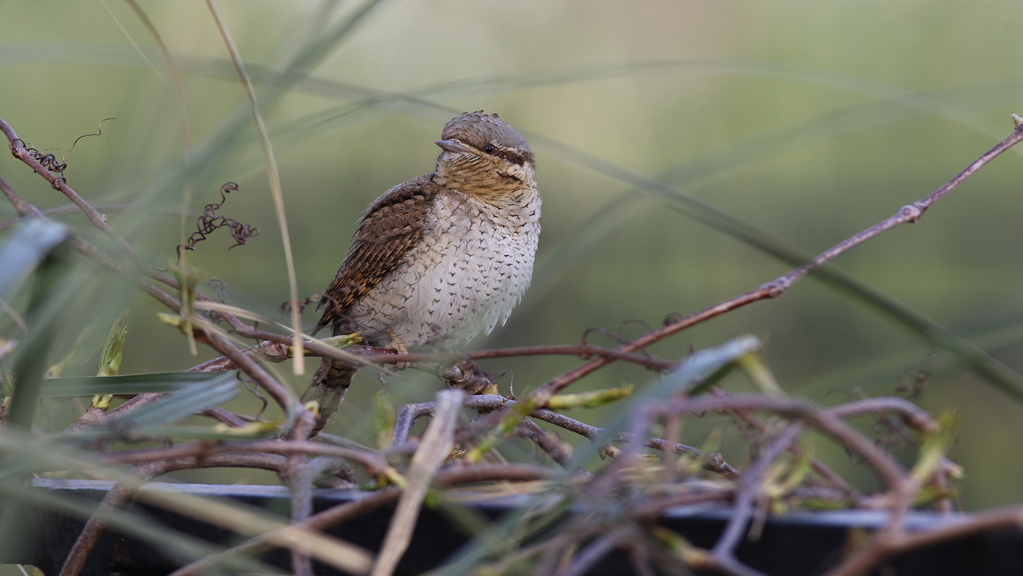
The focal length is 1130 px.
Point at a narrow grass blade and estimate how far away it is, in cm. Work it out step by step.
Pixel: (127, 382)
Edges: (41, 389), (223, 376)
Size in the image = √((223 - 41)² + (389 - 376)²) = 182 px
Actual size ≈ 6.3 cm
Depth = focal length · actual size / size in the image = 1130 · 6.3 / 182 = 39.1 cm
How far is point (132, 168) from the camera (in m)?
0.451
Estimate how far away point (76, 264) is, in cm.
38.3
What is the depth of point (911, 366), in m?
0.420
